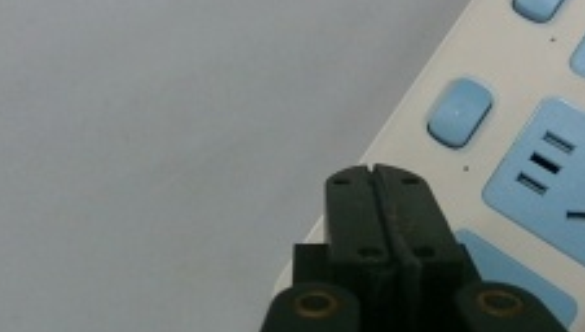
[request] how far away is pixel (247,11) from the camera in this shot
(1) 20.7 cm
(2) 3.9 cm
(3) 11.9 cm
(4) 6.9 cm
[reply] 1
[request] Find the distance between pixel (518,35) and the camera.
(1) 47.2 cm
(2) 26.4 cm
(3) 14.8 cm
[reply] 3
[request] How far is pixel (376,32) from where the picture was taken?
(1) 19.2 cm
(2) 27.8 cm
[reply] 1
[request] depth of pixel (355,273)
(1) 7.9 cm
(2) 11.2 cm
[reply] 1
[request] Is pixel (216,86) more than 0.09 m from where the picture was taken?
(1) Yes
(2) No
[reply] 1
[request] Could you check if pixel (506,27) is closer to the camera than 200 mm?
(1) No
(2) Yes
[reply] 2
